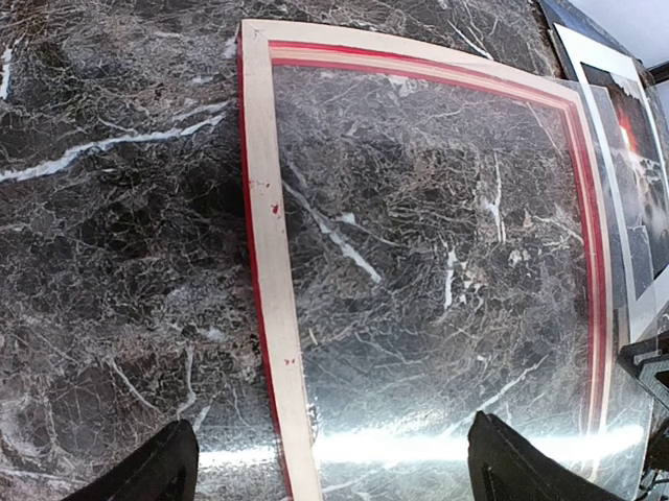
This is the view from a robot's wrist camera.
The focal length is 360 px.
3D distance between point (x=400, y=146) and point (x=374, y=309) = 10.5 centimetres
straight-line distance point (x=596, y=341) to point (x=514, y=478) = 33.7 centimetres
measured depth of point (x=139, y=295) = 16.6 centimetres
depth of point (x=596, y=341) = 29.5 centimetres
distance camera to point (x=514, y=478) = 6.4 centimetres
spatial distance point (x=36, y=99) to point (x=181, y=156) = 10.3 centimetres
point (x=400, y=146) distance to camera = 22.3 centimetres
